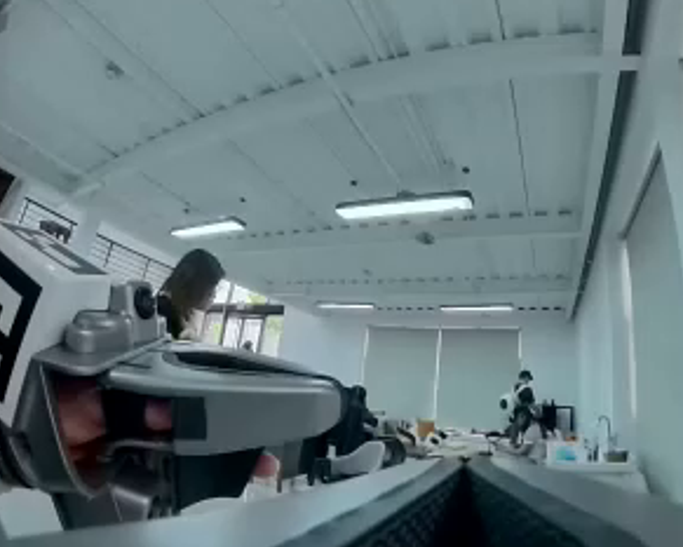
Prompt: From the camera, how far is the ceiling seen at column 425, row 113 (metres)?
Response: 2.16m

